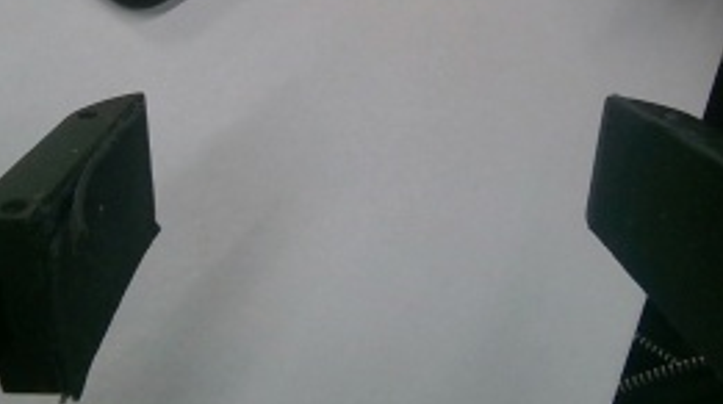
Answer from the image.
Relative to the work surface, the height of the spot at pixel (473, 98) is zero centimetres.
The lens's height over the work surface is sixteen centimetres.
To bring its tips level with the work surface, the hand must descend seven centimetres.
